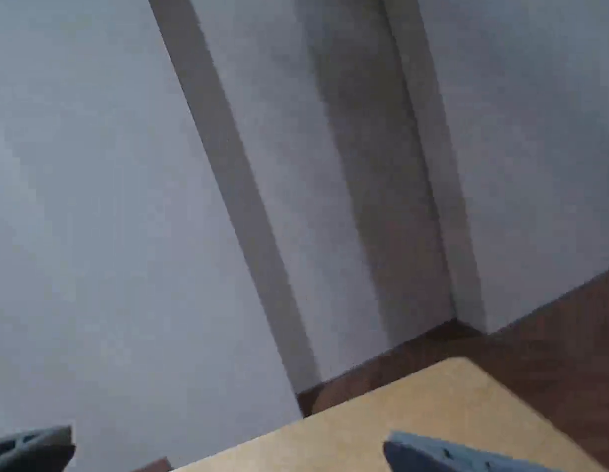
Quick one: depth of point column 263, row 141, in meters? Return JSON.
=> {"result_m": 1.687}
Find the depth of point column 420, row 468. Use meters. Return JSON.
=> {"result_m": 0.094}
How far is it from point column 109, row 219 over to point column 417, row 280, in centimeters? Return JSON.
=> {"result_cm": 124.9}
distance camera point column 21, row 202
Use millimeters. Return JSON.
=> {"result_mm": 1392}
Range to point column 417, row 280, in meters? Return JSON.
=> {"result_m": 2.018}
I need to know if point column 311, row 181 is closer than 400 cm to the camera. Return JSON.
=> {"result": true}
